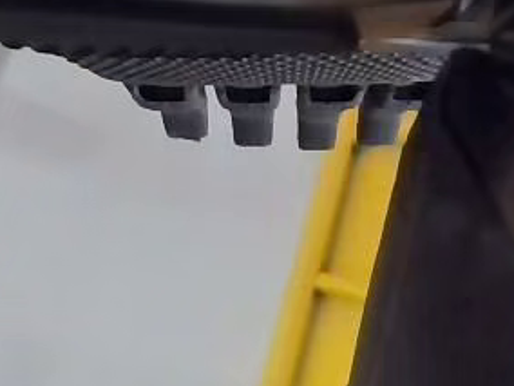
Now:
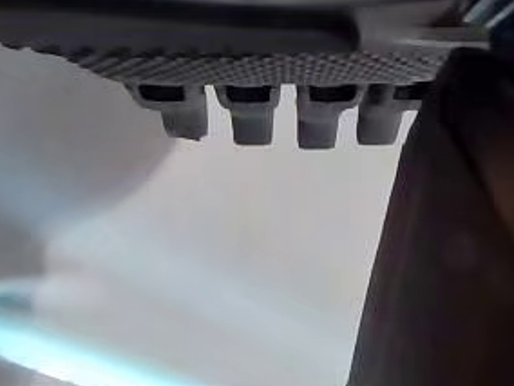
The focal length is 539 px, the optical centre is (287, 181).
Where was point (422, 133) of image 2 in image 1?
on the gripper
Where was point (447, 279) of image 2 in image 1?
on the gripper
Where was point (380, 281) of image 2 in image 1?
on the gripper
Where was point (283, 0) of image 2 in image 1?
on the gripper
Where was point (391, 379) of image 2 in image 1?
on the gripper
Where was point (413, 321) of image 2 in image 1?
on the gripper
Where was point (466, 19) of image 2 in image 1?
on the gripper
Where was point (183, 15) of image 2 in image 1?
on the gripper
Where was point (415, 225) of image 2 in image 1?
on the gripper
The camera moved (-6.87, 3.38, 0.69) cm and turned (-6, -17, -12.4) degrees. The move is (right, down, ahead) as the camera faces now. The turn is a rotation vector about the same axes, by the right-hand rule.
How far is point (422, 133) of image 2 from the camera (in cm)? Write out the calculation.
In image 1: it moves with the camera, so can't triangulate
Depth: about 6.5 cm
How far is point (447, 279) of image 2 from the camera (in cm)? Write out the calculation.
In image 1: it moves with the camera, so can't triangulate
Depth: about 5.8 cm
